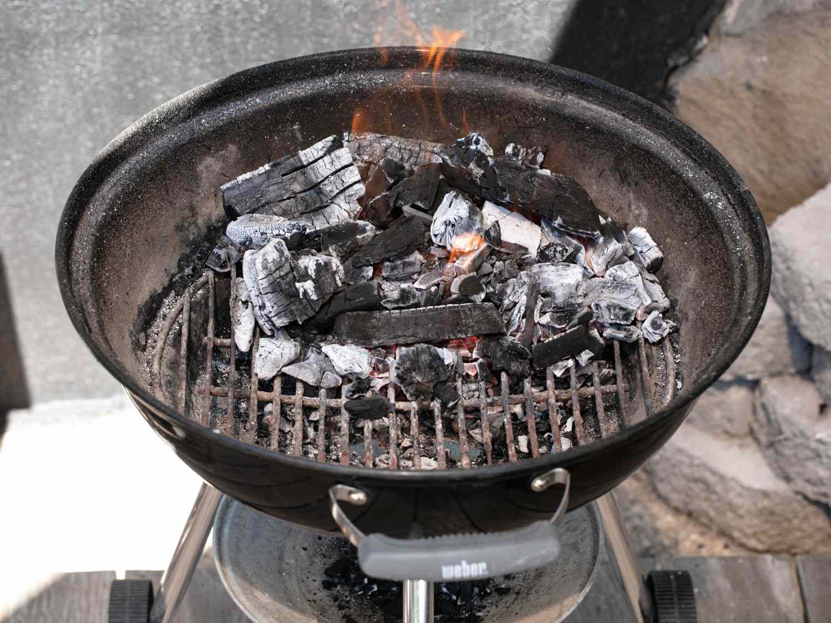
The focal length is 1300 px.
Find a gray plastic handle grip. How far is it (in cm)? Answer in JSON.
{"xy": [460, 555], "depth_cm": 87.8}
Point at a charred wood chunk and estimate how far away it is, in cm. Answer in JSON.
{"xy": [419, 325], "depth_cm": 110.6}
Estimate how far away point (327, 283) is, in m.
1.114
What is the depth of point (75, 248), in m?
1.030
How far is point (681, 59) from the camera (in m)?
1.539
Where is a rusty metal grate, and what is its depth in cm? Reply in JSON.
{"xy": [405, 408], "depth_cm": 108.1}
